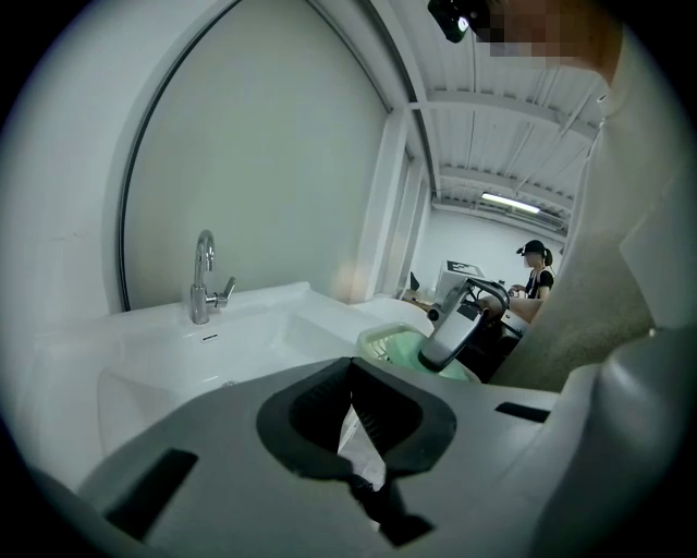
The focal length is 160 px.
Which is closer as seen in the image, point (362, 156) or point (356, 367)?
point (356, 367)

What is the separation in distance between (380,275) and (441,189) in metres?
2.60

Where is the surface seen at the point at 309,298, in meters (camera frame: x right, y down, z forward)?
(-0.184, 0.101, 0.756)

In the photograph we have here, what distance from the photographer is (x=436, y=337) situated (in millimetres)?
127

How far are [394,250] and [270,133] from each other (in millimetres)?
2046

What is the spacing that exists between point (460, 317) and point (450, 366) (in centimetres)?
4.6

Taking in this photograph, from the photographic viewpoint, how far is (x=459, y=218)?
328.9cm

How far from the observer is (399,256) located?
90.57 inches

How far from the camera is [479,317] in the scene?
0.13 metres

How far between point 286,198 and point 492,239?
4.25m

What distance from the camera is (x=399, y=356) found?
128mm

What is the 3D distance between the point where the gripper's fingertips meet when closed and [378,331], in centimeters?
6.1

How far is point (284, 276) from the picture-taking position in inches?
33.08

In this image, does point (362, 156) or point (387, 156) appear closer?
point (362, 156)

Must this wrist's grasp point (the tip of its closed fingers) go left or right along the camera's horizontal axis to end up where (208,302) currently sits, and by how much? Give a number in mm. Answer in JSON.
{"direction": "left", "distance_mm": 399}

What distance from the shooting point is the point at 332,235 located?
1.10 meters

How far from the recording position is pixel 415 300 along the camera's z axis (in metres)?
1.97

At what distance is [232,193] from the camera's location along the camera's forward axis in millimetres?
509

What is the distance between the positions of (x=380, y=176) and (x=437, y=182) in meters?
2.17

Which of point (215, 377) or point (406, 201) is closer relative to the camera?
point (215, 377)

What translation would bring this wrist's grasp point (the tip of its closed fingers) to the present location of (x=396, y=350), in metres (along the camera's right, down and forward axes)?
(0.035, 0.012, 0.026)

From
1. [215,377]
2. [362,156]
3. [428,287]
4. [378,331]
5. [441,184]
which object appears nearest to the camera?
[378,331]

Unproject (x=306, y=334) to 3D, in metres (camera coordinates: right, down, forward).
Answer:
(-0.152, 0.206, 0.559)

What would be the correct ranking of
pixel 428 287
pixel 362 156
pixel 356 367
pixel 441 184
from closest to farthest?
pixel 356 367 < pixel 362 156 < pixel 441 184 < pixel 428 287

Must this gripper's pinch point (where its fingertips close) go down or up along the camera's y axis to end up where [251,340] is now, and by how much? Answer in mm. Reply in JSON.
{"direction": "down", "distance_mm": 156}

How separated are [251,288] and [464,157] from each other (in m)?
3.21

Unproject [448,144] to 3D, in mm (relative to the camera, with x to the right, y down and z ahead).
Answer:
(1442, -1927, 1791)
